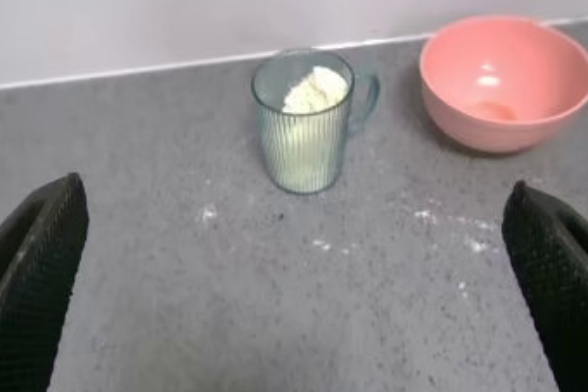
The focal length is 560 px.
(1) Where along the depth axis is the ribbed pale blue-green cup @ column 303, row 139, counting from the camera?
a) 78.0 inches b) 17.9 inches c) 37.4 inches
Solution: b
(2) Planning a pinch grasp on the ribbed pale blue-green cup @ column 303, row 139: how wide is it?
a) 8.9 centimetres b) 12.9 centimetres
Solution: a
